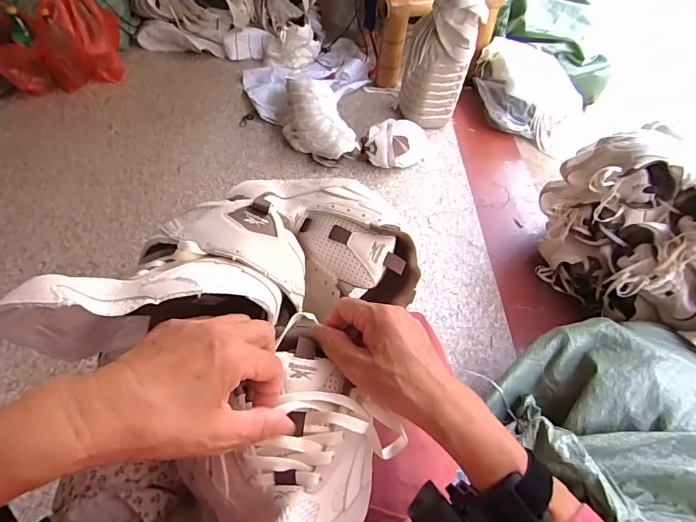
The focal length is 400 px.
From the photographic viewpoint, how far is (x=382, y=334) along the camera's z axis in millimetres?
298

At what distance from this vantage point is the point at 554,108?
4.644 feet

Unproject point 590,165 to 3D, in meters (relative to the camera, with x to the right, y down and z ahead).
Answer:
(0.541, -0.214, 0.897)

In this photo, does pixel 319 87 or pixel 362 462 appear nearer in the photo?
pixel 362 462

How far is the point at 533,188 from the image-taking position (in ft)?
4.32

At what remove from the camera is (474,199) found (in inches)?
50.13

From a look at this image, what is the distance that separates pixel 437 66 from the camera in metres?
1.27

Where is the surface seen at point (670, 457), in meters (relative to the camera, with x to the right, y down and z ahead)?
(0.517, 0.315, 0.643)

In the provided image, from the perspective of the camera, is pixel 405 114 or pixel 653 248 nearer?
pixel 653 248

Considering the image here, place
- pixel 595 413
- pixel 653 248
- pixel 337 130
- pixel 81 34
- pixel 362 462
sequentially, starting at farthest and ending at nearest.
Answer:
pixel 81 34, pixel 337 130, pixel 653 248, pixel 595 413, pixel 362 462

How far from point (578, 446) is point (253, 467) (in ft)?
1.77

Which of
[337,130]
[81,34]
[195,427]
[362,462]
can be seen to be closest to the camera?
[195,427]

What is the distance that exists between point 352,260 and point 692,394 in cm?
69.6

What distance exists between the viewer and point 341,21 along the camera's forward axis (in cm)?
199.2

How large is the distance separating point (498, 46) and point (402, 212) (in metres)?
0.83

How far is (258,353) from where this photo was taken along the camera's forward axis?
26.1 centimetres

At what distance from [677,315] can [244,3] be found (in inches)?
75.18

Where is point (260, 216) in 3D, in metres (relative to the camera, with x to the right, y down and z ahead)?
(-0.078, -0.040, 0.358)

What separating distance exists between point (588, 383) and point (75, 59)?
1733 mm

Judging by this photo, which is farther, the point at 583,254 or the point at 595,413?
the point at 583,254

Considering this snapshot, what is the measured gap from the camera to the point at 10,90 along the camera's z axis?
1347 millimetres

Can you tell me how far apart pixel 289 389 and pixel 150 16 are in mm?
1859

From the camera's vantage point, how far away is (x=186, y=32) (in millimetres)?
1621
